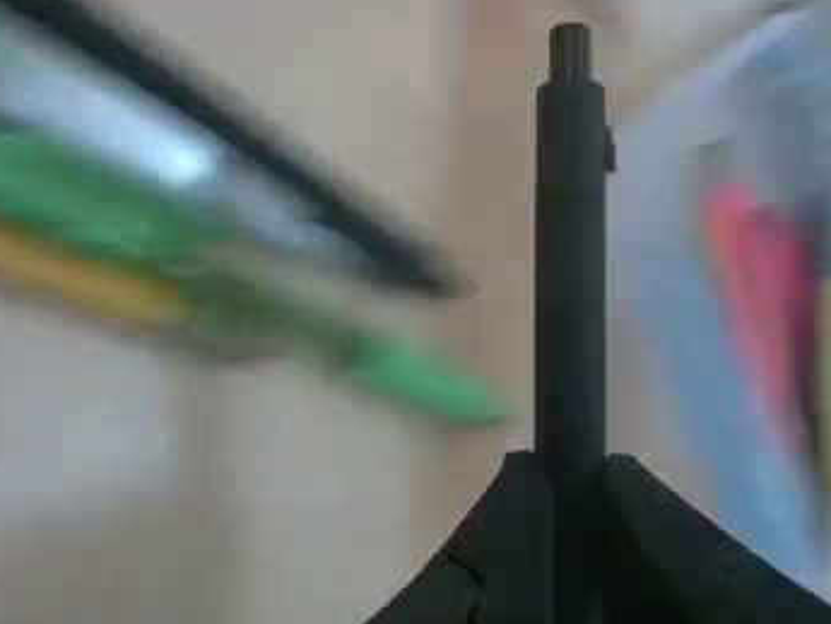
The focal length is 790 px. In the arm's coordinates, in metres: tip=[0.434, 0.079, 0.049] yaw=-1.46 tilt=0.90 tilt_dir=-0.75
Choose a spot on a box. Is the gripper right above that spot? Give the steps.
Box: pixel (803, 326)
Going straight down, the gripper lands at: (319, 488)
Error right in the image ~ 0.188 m
Error up in the image ~ 0.059 m
Image right, in the arm's axes = (cos(yaw), sin(yaw)) = (cos(-1.46), sin(-1.46)) = (0.111, -0.994)
Image up, in the arm's axes = (-sin(yaw), cos(yaw)) = (0.994, 0.111)
Move = error right * image right + error up * image up = 0.188 * (0.111, -0.994) + 0.059 * (0.994, 0.111) = (0.080, -0.180) m
Target = tip + move = (0.434, 0.079) + (0.080, -0.180) = (0.514, -0.101) m
Distance to move = sqrt(0.080**2 + (-0.180)**2) = 0.197 m
Lined up (within 0.02 m)? 0.197 >= 0.02, so no
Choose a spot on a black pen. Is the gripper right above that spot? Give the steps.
Black pen: pixel (564, 251)
Going straight down, the gripper lands at: (319, 488)
Error right in the image ~ -0.004 m
Error up in the image ~ 0.033 m
Image right, in the arm's axes = (cos(yaw), sin(yaw)) = (cos(-1.46), sin(-1.46)) = (0.111, -0.994)
Image up, in the arm's axes = (-sin(yaw), cos(yaw)) = (0.994, 0.111)
Move = error right * image right + error up * image up = -0.004 * (0.111, -0.994) + 0.033 * (0.994, 0.111) = (0.032, 0.008) m
Target = tip + move = (0.434, 0.079) + (0.032, 0.008) = (0.466, 0.087) m
Distance to move = sqrt(0.032**2 + 0.008**2) = 0.033 m
Lined up (within 0.02 m)? 0.033 >= 0.02, so no
